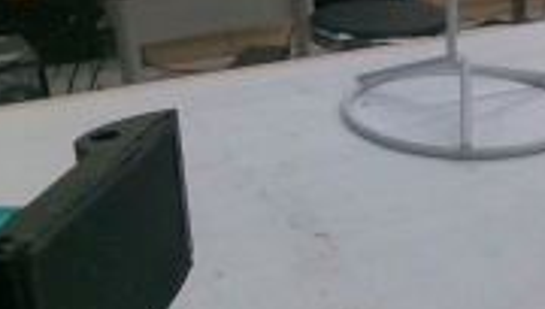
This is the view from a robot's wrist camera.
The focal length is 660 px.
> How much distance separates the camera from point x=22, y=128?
382 mm
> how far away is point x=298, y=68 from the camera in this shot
452 mm
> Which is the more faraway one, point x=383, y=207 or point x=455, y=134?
Point x=455, y=134
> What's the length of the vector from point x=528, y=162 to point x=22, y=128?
265 mm
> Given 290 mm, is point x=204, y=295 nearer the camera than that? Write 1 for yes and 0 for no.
1
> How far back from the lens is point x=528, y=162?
296 mm
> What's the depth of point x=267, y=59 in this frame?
2462 mm
